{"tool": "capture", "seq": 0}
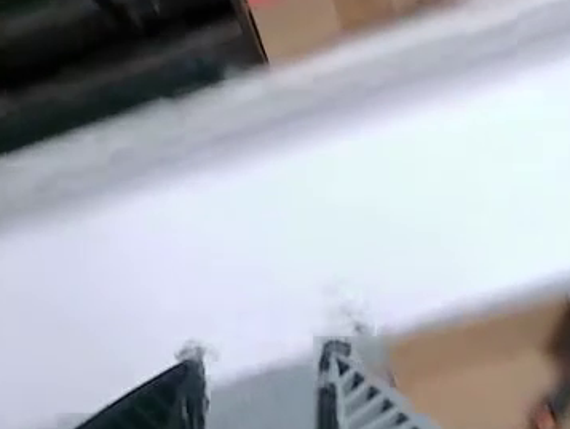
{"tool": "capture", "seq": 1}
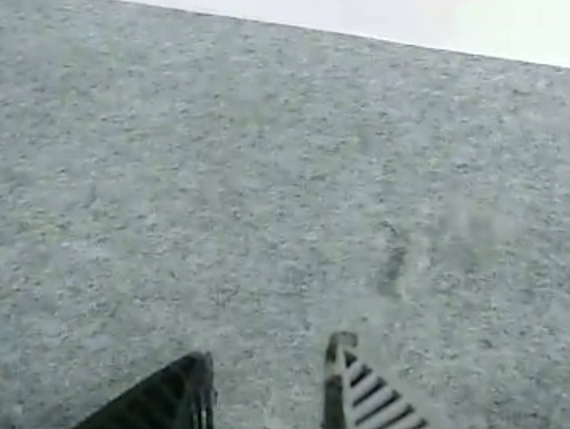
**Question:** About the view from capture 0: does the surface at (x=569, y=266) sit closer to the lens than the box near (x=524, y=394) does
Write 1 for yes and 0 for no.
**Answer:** 0

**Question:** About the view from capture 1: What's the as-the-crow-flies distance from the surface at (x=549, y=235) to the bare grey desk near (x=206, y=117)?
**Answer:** roughly 7.1 inches

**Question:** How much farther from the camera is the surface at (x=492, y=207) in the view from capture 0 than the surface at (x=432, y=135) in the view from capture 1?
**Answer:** 10.0 inches

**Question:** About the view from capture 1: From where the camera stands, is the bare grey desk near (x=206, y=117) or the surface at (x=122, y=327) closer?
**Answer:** the surface at (x=122, y=327)

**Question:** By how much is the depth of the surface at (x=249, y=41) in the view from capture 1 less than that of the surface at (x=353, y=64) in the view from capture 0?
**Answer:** 2.9 inches

